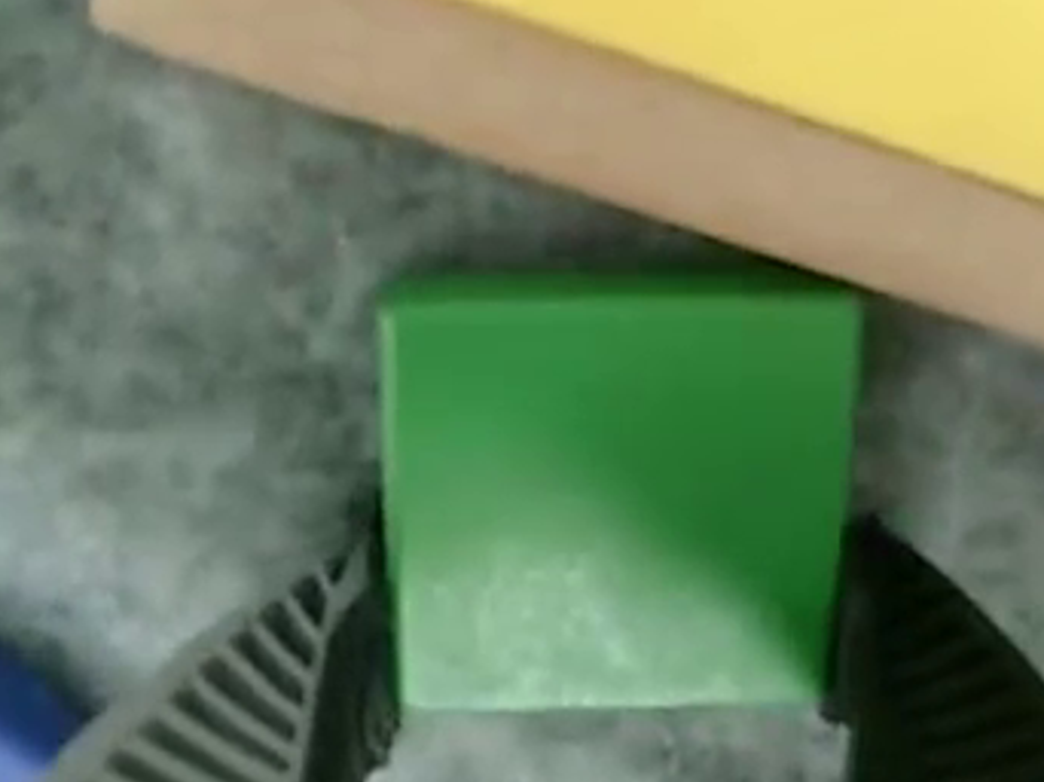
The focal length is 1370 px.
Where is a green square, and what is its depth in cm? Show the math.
Position in the image: (618, 453)
Opposite edges: (387, 494), (848, 488)
Apparent span = √((848 - 387)² + (494 - 488)²) = 461 px
True span ≈ 3.5 cm
Depth = focal length × true span / apparent span = 1370 × 3.5 / 461 = 10.4 cm
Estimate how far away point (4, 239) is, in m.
0.104
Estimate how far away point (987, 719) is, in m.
0.098
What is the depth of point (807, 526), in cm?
10.7
